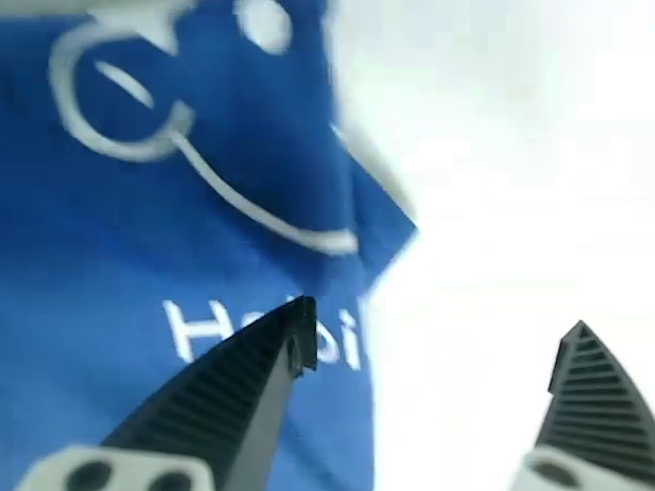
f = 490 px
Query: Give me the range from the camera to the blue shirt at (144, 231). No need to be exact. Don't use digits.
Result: one hundred fifty-five millimetres
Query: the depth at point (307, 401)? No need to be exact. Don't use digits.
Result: one hundred eighty-two millimetres
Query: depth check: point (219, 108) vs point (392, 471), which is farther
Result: point (392, 471)
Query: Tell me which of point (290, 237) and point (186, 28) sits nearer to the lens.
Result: point (186, 28)
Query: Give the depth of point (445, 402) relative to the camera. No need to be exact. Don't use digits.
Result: one hundred eighty-seven millimetres
